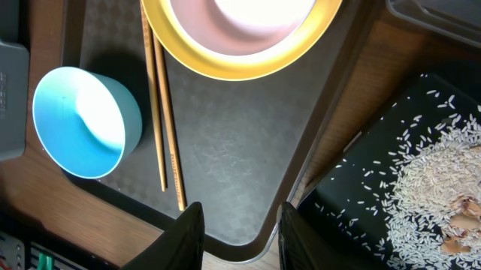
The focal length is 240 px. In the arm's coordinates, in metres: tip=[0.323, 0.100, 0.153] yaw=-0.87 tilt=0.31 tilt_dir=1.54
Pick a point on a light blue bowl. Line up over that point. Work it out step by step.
Light blue bowl: pixel (87, 119)
Where the gripper would land: (276, 134)
Error right in the image ≈ -0.237 m
Error up in the image ≈ 0.004 m
Image right, in the arm's axes = (cos(yaw), sin(yaw)) = (cos(-0.87), sin(-0.87)) = (0.645, -0.764)
Image up, in the arm's axes = (-sin(yaw), cos(yaw)) = (0.764, 0.645)
Move = error right × image right + error up × image up = -0.237 × (0.645, -0.764) + 0.004 × (0.764, 0.645) = (-0.150, 0.184) m
Goal = tip + move = (0.323, 0.100) + (-0.150, 0.184) = (0.173, 0.284) m
Length of the move = √((-0.150)² + 0.184²) = 0.237 m
Lined up before moving (within 0.02 m)? 0.237 ≥ 0.02, so no
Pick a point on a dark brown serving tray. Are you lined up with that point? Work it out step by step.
Dark brown serving tray: pixel (251, 123)
Where the gripper would land: (276, 134)
Error right in the image ≈ -0.026 m
Error up in the image ≈ 0.010 m
Image right, in the arm's axes = (cos(yaw), sin(yaw)) = (cos(-0.87), sin(-0.87)) = (0.645, -0.764)
Image up, in the arm's axes = (-sin(yaw), cos(yaw)) = (0.764, 0.645)
Move = error right × image right + error up × image up = -0.026 × (0.645, -0.764) + 0.010 × (0.764, 0.645) = (-0.009, 0.026) m
Goal = tip + move = (0.323, 0.100) + (-0.009, 0.026) = (0.314, 0.126) m
Length of the move = √((-0.009)² + 0.026²) = 0.028 m
Lined up (within 0.02 m)? 0.028 ≥ 0.02, so no
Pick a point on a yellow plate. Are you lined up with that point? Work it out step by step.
Yellow plate: pixel (221, 67)
Where the gripper would land: (276, 134)
Error right in the image ≈ -0.054 m
Error up in the image ≈ 0.066 m
Image right, in the arm's axes = (cos(yaw), sin(yaw)) = (cos(-0.87), sin(-0.87)) = (0.645, -0.764)
Image up, in the arm's axes = (-sin(yaw), cos(yaw)) = (0.764, 0.645)
Move = error right × image right + error up × image up = -0.054 × (0.645, -0.764) + 0.066 × (0.764, 0.645) = (0.016, 0.084) m
Goal = tip + move = (0.323, 0.100) + (0.016, 0.084) = (0.339, 0.184) m
Length of the move = √(0.016² + 0.084²) = 0.086 m
Lined up (within 0.02 m)? 0.086 ≥ 0.02, so no
